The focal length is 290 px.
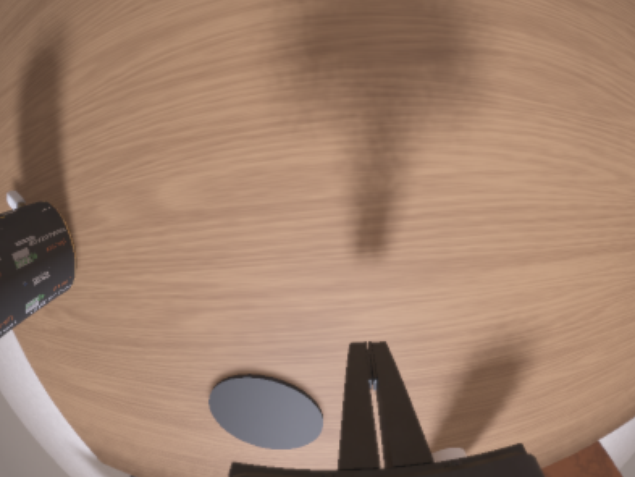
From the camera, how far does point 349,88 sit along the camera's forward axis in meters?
0.123

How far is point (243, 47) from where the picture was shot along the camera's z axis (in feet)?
0.393

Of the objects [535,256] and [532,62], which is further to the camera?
[535,256]

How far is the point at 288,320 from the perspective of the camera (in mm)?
159

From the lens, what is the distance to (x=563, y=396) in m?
0.169

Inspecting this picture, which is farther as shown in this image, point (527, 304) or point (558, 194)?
point (527, 304)

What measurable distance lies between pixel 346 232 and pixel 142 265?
127mm

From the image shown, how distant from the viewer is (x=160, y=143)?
0.445 feet

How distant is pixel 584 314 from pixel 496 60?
0.191m

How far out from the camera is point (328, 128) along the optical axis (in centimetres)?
12.9

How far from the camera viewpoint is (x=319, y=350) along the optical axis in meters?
0.163

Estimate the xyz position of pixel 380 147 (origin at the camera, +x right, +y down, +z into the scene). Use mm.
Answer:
(30, -43, 130)

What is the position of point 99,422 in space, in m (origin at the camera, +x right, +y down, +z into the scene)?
(-0.273, 0.216, 0.226)

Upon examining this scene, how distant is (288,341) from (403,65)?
0.164m

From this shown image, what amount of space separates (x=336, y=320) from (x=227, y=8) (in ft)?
0.605

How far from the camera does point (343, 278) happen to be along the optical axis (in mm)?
149
